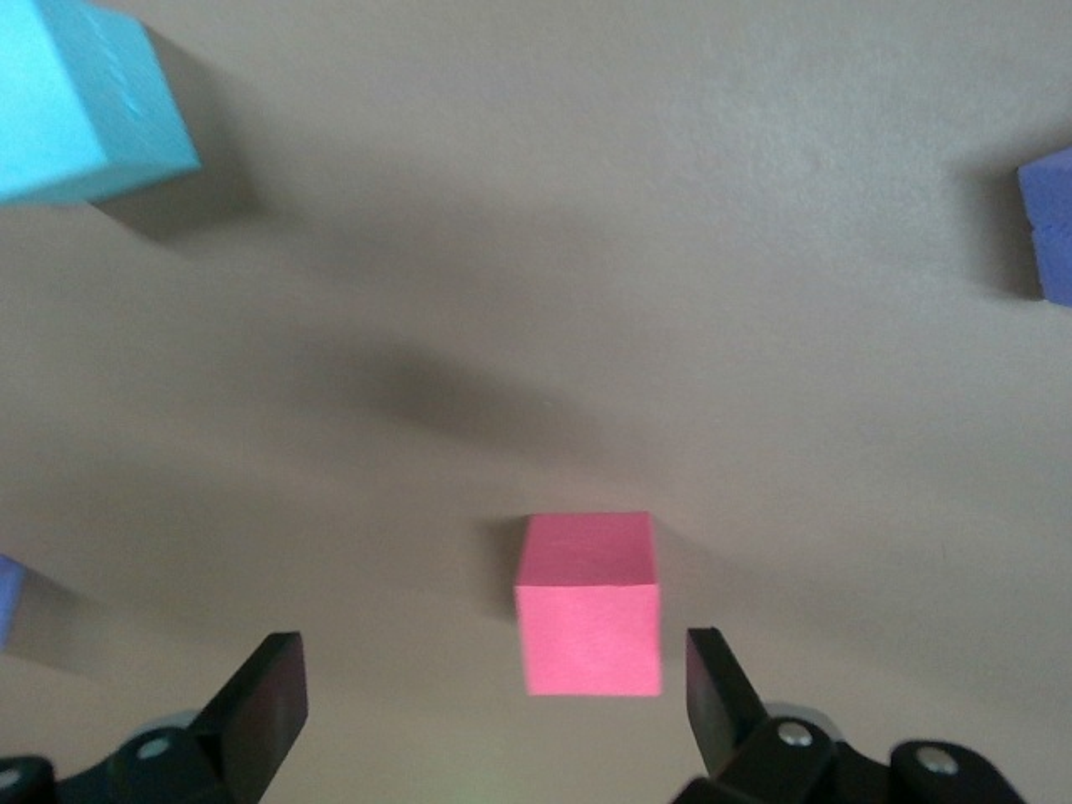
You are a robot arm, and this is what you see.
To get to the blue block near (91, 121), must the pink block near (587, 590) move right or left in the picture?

left

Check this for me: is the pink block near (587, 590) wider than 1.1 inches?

Yes.

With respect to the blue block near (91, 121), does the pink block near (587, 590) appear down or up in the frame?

down

